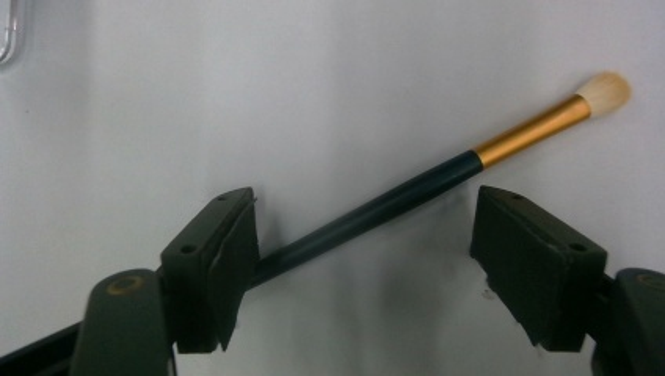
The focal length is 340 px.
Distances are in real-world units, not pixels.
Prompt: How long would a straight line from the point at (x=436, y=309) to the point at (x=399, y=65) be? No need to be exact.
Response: Roughly 3 in in a straight line.

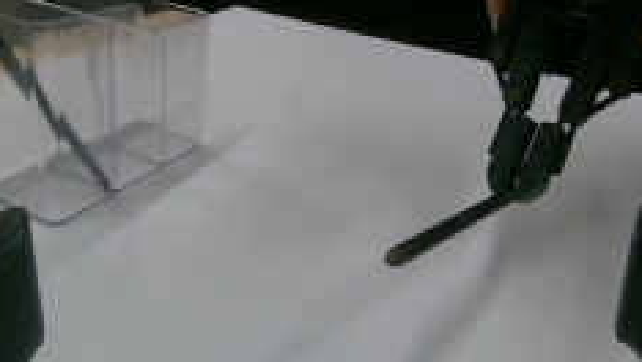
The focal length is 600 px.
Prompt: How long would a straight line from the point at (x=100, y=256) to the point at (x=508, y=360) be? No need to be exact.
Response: Roughly 7 in in a straight line.

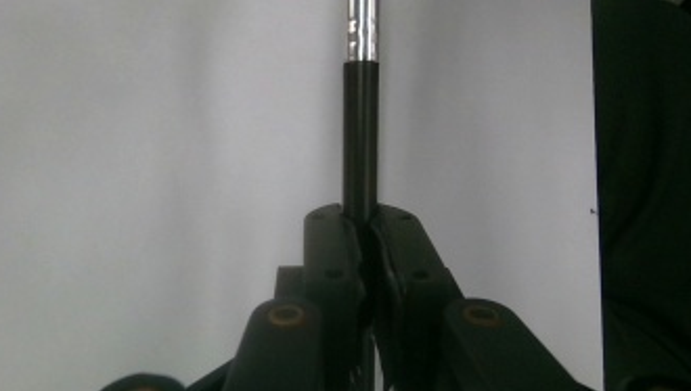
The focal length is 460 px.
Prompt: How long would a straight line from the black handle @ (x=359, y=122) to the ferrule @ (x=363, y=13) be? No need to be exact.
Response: Roughly 1 in in a straight line.

